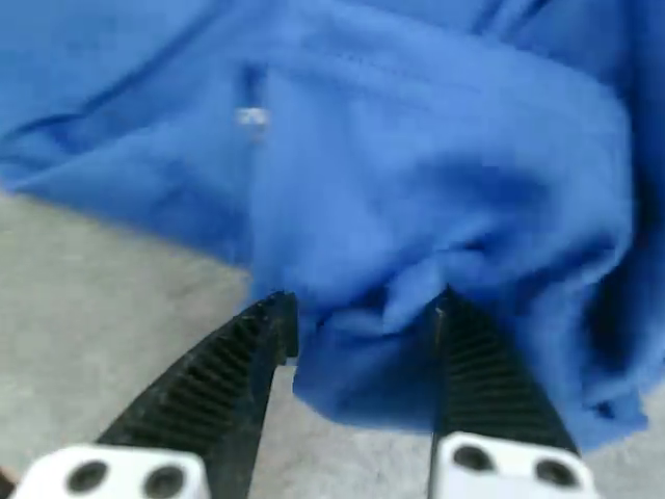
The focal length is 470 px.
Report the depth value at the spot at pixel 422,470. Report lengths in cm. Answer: approximately 19.2 centimeters
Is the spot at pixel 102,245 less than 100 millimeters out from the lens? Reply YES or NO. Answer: NO
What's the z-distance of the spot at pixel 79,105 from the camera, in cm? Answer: approximately 12.8 centimeters
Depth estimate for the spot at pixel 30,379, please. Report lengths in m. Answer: approximately 0.174 meters
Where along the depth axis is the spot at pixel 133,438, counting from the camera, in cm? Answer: approximately 8.2 centimeters
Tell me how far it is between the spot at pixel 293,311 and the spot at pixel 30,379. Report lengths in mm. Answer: approximately 113 millimeters
